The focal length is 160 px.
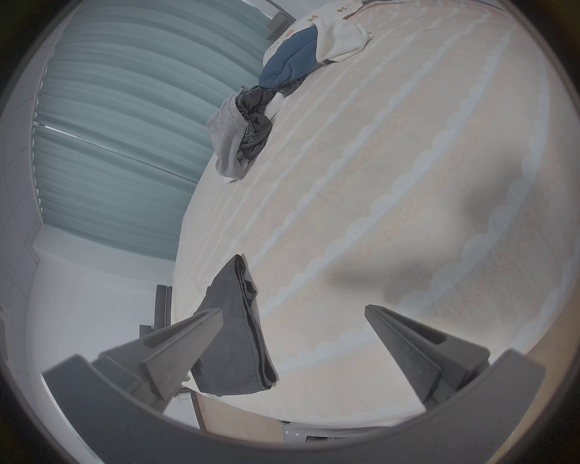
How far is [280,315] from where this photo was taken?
0.17 m

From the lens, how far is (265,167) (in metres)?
0.30

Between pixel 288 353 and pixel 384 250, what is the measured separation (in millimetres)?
150

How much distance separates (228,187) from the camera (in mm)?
446

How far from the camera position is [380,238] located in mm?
118

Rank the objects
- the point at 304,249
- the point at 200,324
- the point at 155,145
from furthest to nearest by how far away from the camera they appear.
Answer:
the point at 155,145 → the point at 304,249 → the point at 200,324

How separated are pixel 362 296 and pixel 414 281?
42 millimetres

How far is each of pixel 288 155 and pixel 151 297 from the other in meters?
2.83

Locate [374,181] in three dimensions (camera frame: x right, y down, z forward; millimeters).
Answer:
(79, -49, 133)

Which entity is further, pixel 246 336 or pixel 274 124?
pixel 274 124

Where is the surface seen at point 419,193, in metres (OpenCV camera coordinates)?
(0.103, -0.031, 0.101)

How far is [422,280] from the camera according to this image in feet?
0.28

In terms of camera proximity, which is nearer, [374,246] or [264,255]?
[374,246]

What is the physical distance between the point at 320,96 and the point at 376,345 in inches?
14.41

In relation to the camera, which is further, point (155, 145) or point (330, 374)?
point (155, 145)

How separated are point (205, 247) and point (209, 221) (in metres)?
0.10

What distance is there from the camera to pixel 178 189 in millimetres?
1480

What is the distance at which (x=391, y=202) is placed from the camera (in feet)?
0.39

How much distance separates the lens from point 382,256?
11.3cm

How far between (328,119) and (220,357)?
44.1 centimetres

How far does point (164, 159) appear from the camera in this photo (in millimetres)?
1190

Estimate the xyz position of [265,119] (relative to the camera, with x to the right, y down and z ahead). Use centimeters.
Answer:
(-6.1, -27.8, 33.1)

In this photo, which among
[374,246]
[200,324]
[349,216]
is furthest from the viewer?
[349,216]
